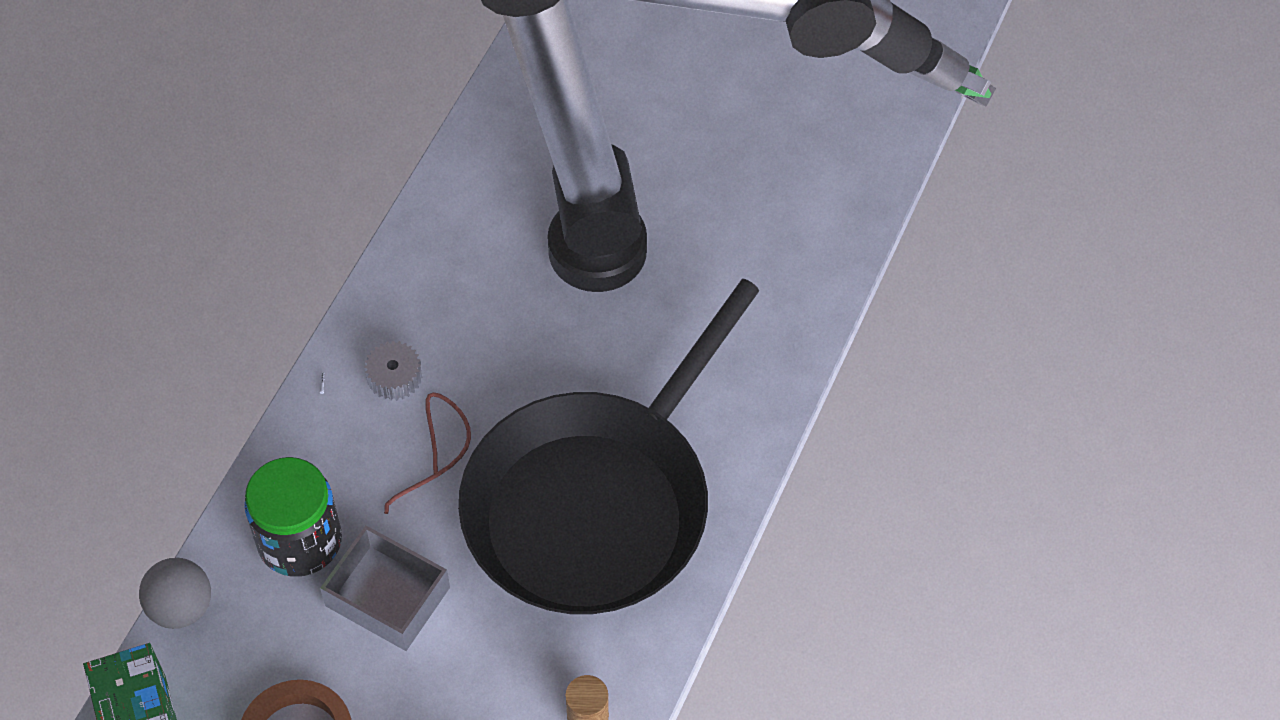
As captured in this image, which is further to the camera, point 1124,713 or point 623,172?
point 1124,713

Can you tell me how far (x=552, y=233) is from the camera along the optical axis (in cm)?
227.8

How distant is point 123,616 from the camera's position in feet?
9.03

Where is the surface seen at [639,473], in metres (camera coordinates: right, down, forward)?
(0.000, 0.112, 2.170)

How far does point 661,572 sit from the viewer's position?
6.918 ft

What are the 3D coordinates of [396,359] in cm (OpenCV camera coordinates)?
(-24.5, -0.1, 221.3)

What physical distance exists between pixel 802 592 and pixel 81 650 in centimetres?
90.2

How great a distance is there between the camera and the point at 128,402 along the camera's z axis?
9.551 ft

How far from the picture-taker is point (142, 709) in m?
1.96

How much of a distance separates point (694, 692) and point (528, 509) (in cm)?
64.0

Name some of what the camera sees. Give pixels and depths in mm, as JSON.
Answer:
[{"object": "pan", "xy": [592, 491], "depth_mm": 2159}, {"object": "jar", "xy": [292, 517], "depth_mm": 2033}]

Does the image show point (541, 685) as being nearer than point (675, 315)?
Yes

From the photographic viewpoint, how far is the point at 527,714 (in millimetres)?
2044

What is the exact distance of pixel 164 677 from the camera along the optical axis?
2041 millimetres

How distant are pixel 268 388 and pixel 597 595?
0.96 metres

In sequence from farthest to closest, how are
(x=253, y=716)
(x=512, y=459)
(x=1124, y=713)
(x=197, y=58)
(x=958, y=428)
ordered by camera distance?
(x=197, y=58) → (x=958, y=428) → (x=1124, y=713) → (x=512, y=459) → (x=253, y=716)

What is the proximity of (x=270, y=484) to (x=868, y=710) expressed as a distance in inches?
37.42

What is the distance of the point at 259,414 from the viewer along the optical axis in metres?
2.90
